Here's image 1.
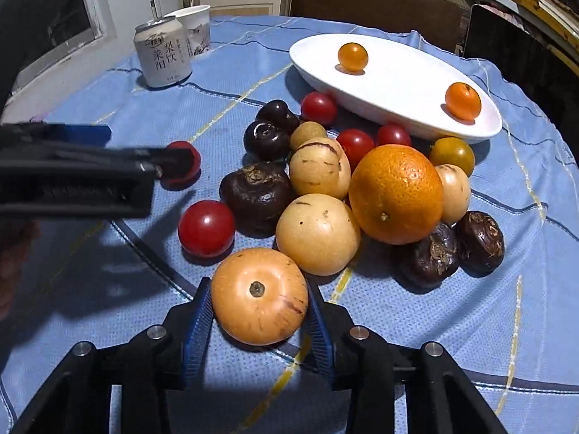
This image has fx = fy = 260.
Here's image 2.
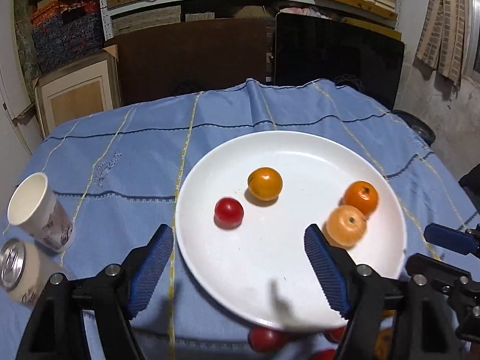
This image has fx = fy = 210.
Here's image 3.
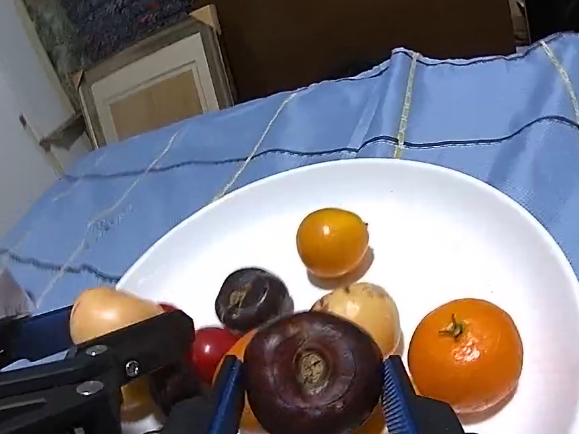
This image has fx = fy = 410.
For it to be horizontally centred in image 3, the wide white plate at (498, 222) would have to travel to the left.
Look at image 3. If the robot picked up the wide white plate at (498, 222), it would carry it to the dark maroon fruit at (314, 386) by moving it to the left in the frame.
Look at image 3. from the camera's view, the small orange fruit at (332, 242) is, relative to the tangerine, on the left.
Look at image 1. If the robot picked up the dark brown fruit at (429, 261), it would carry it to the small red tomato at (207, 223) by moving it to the left in the frame.
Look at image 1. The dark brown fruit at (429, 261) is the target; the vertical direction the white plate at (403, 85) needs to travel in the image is down.
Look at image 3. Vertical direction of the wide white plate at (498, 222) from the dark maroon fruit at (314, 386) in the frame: up
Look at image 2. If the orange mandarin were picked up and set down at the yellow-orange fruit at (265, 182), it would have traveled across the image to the left.
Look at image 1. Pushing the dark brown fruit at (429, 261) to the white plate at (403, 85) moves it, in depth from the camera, farther
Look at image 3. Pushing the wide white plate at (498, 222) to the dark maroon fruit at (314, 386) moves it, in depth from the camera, closer
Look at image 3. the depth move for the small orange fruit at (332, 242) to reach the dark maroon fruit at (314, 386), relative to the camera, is closer
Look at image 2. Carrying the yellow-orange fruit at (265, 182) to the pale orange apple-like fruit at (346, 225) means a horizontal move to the right in the frame.
